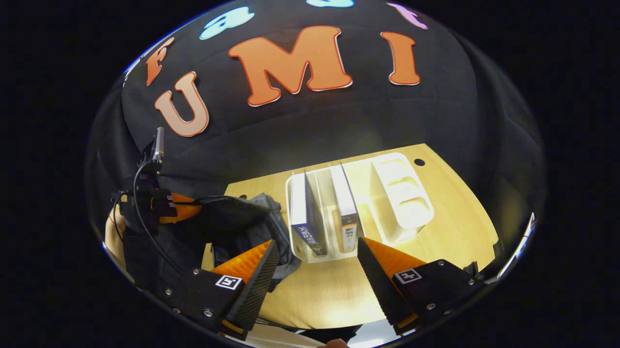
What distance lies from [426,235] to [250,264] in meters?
0.50

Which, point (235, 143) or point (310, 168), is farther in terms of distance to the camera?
point (310, 168)

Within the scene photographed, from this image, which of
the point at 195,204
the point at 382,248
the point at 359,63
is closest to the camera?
the point at 382,248

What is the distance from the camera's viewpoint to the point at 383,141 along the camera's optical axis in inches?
25.65

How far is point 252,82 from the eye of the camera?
1.246 feet

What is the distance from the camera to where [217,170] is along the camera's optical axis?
0.69 m

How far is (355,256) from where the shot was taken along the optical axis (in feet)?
1.26

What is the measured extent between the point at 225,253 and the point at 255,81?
2.158 feet

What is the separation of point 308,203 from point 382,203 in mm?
221

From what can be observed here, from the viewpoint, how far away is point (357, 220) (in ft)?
0.89

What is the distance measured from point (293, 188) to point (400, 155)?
0.33m

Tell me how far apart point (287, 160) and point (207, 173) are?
1.478 feet

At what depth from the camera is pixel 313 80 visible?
402 mm

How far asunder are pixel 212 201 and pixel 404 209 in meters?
0.44

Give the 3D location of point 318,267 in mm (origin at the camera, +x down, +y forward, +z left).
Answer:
(300, 387, -23)

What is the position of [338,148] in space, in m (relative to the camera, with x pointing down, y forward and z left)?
(-0.147, 0.671, -0.120)

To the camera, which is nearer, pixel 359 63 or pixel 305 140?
pixel 359 63

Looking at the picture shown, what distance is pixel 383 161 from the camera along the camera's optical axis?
1.336 ft

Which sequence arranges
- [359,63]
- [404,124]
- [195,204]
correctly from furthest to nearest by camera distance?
[404,124]
[359,63]
[195,204]

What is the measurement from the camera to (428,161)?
57.1 centimetres

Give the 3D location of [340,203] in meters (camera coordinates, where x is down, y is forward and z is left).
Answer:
(0.053, 0.278, -0.053)

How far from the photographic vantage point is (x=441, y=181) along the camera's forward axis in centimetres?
47.1

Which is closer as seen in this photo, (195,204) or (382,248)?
(382,248)
